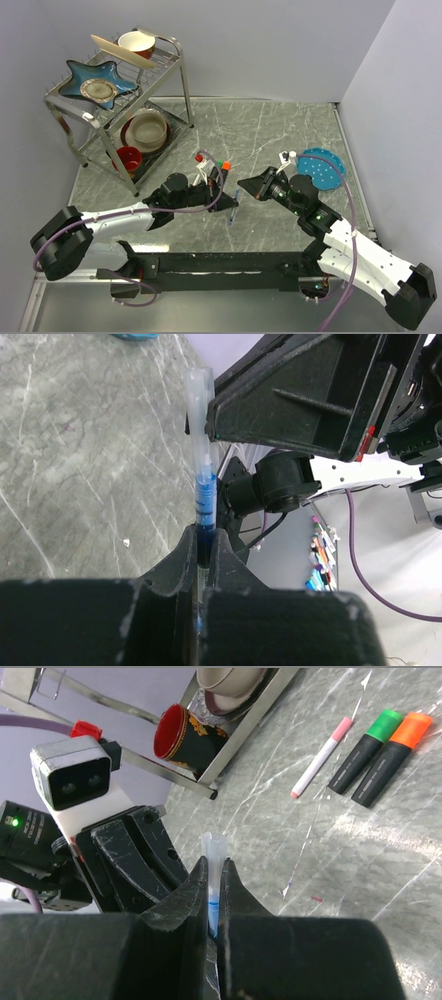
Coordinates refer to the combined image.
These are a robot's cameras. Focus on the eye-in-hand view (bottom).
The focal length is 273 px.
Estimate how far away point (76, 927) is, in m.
0.033
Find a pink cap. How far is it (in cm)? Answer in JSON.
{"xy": [343, 729], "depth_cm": 35.2}
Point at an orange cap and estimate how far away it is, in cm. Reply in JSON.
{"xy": [414, 727], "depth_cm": 27.5}
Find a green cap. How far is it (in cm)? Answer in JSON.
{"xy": [386, 722], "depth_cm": 30.0}
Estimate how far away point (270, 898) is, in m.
0.387
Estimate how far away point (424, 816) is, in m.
0.262
